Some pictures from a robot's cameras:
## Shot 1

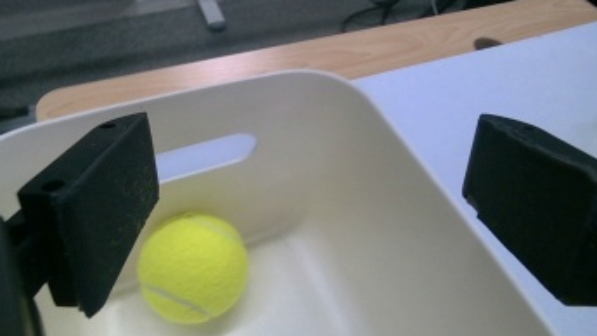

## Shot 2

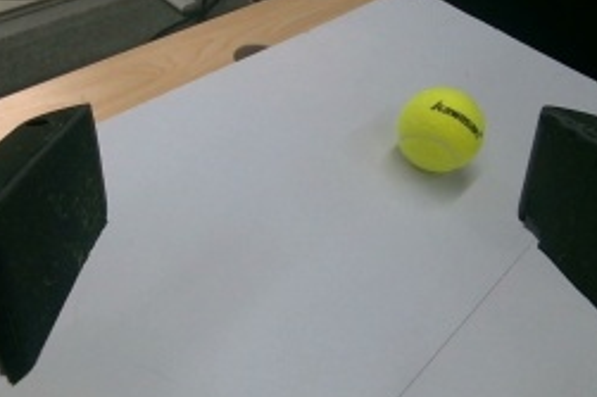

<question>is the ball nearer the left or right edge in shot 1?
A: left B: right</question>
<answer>A: left</answer>
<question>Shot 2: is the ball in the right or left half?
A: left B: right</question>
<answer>B: right</answer>
